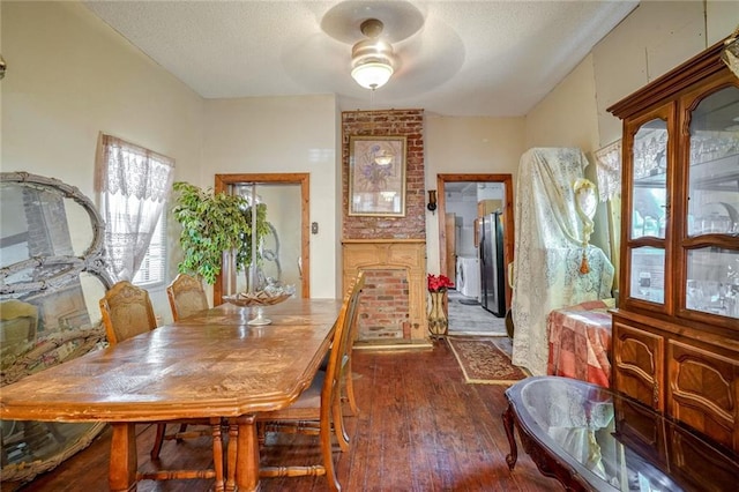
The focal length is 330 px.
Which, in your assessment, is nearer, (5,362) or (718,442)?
(718,442)

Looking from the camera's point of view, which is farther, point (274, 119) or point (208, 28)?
point (274, 119)

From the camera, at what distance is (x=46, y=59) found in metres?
2.09

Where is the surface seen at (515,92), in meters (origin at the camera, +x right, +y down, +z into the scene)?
(1.68, -1.76, 3.78)

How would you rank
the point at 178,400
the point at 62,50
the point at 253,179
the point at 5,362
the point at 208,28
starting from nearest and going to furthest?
the point at 178,400 → the point at 5,362 → the point at 62,50 → the point at 208,28 → the point at 253,179

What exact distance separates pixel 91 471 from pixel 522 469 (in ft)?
7.79

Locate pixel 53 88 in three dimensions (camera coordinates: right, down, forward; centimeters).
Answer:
(-206, -103, 213)

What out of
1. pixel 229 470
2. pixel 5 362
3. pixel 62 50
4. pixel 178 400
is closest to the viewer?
pixel 178 400

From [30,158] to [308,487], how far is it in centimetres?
249

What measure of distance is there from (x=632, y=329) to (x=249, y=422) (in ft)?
6.20

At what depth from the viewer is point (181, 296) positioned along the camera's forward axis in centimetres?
236

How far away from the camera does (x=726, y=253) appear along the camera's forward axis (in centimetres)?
136

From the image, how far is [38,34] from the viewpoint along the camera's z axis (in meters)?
2.05

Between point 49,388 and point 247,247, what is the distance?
110 inches

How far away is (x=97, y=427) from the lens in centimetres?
206

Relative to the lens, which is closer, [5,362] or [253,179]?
[5,362]

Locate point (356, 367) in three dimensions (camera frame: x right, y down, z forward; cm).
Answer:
(-14, 126, 338)

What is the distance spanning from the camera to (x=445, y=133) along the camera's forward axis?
14.8 ft

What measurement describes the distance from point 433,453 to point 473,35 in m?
3.08

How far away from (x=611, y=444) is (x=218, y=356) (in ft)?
5.53

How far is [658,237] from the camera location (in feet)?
5.32

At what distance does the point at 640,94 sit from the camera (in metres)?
1.70

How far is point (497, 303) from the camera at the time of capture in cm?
553
